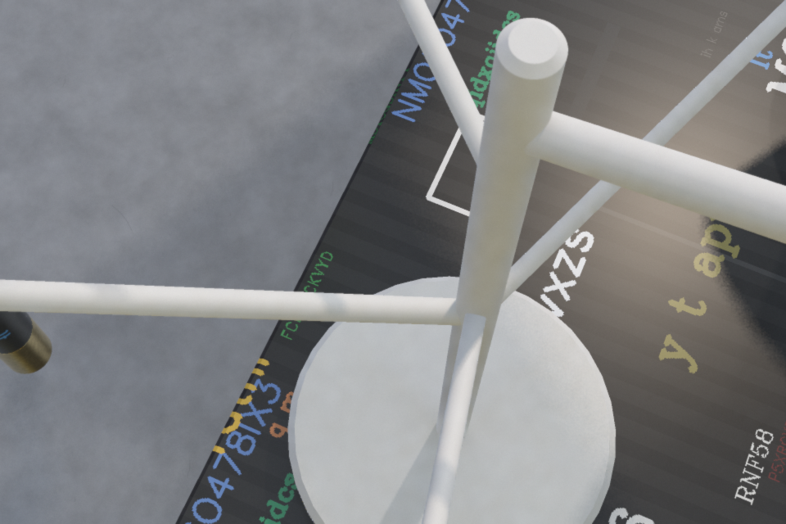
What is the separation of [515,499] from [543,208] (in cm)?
13.6

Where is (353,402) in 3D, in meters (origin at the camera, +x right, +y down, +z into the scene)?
(-0.016, 0.058, 0.465)

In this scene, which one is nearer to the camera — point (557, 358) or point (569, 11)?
point (557, 358)

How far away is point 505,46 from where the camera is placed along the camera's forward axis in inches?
7.91

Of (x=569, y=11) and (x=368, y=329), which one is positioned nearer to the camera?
(x=368, y=329)

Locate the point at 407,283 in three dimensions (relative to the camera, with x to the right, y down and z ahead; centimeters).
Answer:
(0.6, 0.9, 48.7)

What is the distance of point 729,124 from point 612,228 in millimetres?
79

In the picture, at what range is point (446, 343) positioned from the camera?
475mm

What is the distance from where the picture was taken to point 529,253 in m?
0.332

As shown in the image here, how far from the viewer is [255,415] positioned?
1.566ft

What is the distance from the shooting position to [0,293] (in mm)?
280

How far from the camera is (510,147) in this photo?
224 mm

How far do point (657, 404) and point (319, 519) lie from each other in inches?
5.93

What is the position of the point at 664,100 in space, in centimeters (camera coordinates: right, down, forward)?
(12.9, -7.7, 53.6)

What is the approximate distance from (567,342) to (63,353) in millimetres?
960

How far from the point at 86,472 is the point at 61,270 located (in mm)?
248

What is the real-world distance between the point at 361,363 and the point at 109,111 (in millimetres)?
1053

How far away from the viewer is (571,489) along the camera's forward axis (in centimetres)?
45.2

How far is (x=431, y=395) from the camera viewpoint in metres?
0.466

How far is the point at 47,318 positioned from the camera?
1332mm

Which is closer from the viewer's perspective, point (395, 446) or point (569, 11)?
point (395, 446)
